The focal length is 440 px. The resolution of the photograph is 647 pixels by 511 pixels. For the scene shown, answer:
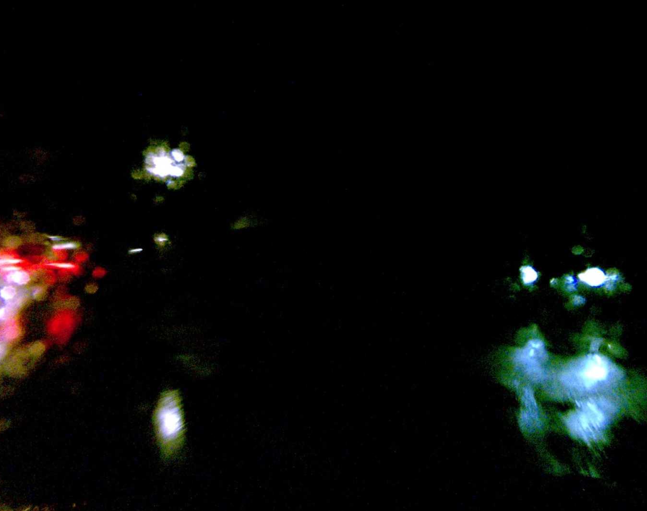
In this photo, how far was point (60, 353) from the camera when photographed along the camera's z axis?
25.0 feet

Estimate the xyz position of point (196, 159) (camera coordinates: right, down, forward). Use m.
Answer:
(-13.74, -10.83, 50.79)

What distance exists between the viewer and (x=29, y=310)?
16.2 meters

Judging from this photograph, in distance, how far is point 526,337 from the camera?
7.89 m

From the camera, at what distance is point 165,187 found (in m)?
54.2

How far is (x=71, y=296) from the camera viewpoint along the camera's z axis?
16.8 m

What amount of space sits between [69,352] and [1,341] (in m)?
2.07

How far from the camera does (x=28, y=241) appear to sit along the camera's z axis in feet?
124

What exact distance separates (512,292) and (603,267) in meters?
4.86

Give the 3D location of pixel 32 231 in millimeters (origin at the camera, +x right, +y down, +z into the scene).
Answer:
(-23030, -1975, 38037)

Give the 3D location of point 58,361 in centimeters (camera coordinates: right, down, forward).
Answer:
(-404, 164, 729)

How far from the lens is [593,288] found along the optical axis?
9182 millimetres

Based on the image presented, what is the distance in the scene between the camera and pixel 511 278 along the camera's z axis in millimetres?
19037

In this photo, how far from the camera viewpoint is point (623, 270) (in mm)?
9561
